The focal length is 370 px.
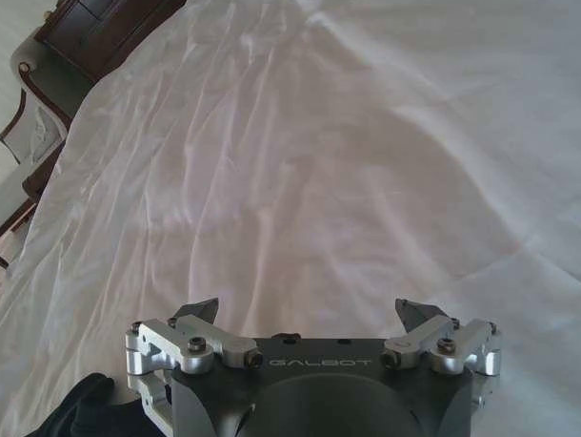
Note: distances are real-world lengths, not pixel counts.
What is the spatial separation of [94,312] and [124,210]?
17.4 cm

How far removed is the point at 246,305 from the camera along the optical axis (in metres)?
0.337

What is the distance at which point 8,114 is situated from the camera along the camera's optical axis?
3160 mm

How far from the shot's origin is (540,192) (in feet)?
0.744

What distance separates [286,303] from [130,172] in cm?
48.1

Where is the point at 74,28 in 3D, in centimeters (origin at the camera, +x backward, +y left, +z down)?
(-246.4, 143.6, -126.7)

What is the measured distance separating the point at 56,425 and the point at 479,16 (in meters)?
0.547

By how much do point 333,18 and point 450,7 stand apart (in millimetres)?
191

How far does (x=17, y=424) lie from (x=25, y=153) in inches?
140.11

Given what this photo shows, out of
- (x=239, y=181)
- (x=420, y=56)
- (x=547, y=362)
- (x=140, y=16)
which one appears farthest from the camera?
(x=140, y=16)

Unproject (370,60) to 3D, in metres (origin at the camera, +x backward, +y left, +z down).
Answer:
(-0.406, -0.088, -0.172)

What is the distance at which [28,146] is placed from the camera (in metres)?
3.249

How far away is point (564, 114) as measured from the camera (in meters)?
0.238

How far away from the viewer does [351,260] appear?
0.963 feet

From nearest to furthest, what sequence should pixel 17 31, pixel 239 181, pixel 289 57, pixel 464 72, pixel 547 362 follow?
pixel 547 362
pixel 464 72
pixel 239 181
pixel 289 57
pixel 17 31

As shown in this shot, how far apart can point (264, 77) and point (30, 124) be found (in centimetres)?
342.8

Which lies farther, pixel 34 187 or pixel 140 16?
pixel 140 16

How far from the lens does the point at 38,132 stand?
2.737m

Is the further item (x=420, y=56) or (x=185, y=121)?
(x=185, y=121)

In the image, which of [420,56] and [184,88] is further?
[184,88]

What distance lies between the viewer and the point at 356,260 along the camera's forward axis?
0.957 feet

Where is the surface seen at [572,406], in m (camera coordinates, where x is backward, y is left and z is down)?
(-0.176, -0.134, 0.089)

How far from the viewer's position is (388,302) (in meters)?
0.259
